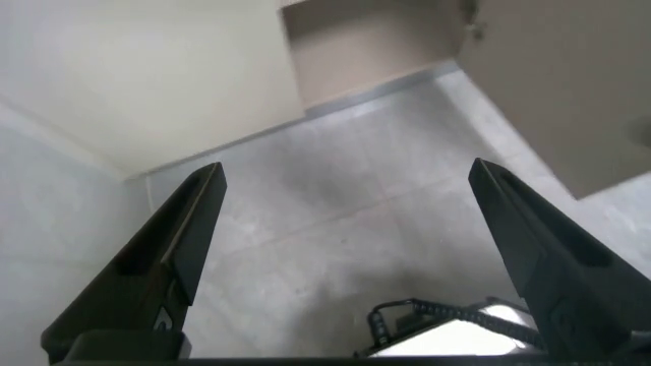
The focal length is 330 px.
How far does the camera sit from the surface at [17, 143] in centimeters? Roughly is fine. 48 centimetres
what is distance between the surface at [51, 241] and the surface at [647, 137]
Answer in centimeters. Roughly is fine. 87 centimetres
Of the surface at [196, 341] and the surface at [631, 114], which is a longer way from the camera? the surface at [196, 341]
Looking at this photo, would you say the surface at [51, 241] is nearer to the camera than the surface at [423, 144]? yes
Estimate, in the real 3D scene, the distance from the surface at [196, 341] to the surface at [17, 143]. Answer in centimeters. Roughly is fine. 48 centimetres
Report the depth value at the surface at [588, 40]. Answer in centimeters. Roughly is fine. 48 centimetres
